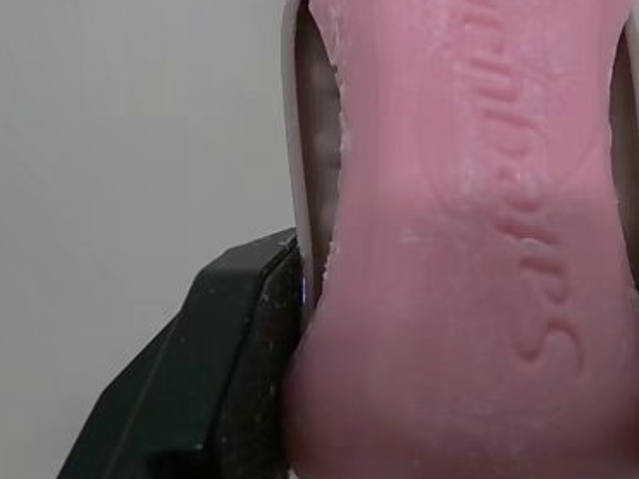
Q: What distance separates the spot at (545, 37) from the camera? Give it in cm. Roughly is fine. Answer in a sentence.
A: The spot at (545, 37) has a depth from the camera of 8 cm.
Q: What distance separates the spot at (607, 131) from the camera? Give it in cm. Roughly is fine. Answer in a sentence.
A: The spot at (607, 131) has a depth from the camera of 8 cm.
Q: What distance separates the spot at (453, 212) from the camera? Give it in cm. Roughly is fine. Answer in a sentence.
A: The spot at (453, 212) has a depth from the camera of 7 cm.
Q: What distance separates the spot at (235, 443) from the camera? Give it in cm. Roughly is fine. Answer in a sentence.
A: The spot at (235, 443) has a depth from the camera of 7 cm.
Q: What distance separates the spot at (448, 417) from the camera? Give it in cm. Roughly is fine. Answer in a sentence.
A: The spot at (448, 417) has a depth from the camera of 7 cm.
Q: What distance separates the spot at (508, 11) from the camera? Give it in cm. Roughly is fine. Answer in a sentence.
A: The spot at (508, 11) has a depth from the camera of 8 cm.
